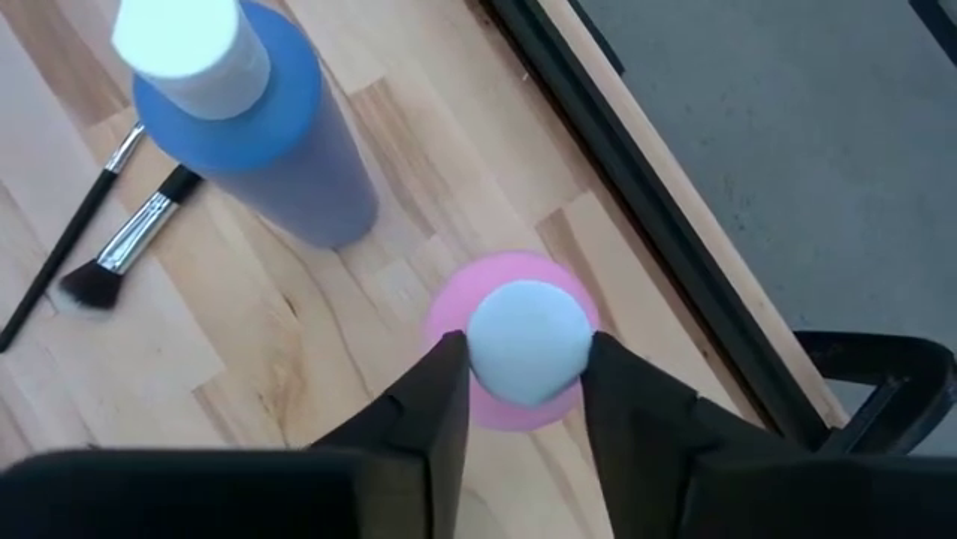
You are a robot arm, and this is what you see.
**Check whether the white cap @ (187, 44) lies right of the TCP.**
no

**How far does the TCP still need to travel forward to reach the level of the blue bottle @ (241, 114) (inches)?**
around 1.4 inches

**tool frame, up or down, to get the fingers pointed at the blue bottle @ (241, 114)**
up

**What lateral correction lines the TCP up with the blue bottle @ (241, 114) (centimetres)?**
7.2 centimetres left

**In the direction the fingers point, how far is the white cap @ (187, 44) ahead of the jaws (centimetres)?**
around 1.9 centimetres

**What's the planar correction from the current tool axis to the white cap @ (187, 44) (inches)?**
2.9 inches left; 2.6 inches up

